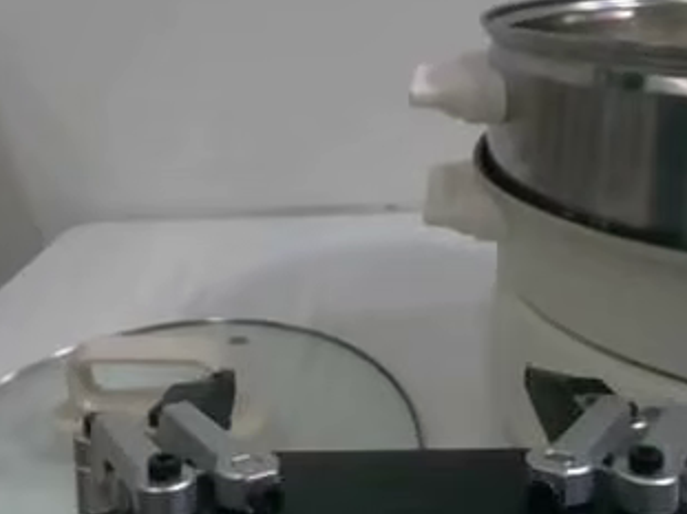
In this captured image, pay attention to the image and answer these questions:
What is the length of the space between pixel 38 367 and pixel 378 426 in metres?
0.240

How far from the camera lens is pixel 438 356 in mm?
481

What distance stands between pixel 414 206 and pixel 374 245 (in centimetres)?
9.9

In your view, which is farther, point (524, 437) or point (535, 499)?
point (524, 437)

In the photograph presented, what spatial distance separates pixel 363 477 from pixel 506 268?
0.717 feet

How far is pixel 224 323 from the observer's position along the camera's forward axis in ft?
1.741

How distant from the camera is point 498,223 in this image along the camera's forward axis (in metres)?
0.346

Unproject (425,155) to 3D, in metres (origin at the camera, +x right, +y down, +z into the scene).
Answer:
(0.080, -0.100, 0.710)

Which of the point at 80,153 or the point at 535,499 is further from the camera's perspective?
the point at 80,153

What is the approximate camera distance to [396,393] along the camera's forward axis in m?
0.440

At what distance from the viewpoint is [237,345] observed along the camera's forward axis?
50.2 cm

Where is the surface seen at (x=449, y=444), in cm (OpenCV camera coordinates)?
(5.7, 10.1, 40.0)

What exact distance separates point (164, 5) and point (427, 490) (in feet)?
2.006

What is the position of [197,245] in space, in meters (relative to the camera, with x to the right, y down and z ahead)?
(-0.135, -0.011, 0.675)

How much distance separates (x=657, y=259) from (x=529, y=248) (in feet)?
0.228

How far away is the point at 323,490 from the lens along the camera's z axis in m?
0.158

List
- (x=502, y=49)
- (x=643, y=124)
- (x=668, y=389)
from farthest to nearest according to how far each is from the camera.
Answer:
1. (x=502, y=49)
2. (x=668, y=389)
3. (x=643, y=124)

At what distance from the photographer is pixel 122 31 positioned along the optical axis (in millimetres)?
677

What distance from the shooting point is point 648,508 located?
0.485ft

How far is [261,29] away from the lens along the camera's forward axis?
67.0cm

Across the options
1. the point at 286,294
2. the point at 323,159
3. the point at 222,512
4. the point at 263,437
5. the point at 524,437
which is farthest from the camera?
the point at 323,159

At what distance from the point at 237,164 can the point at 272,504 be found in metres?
0.597

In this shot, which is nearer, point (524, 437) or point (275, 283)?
point (524, 437)
